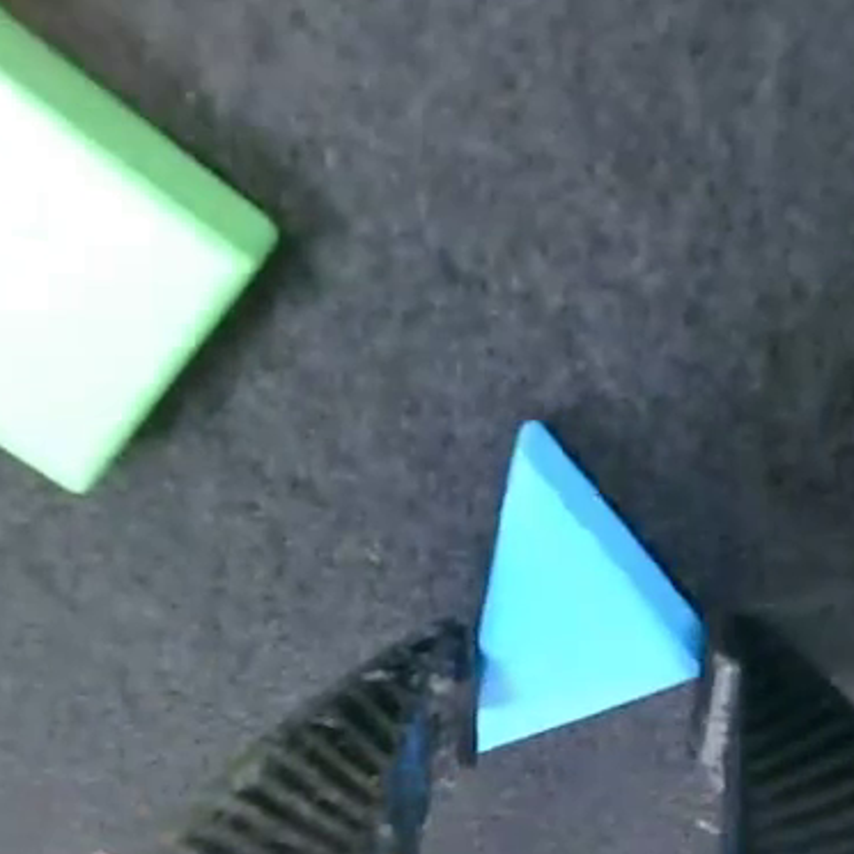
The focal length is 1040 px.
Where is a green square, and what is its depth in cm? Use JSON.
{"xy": [21, 255], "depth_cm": 9.6}
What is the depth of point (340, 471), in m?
0.123
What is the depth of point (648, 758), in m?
0.152
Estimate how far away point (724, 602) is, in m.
0.131
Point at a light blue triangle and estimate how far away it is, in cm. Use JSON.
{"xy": [577, 602], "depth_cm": 12.5}
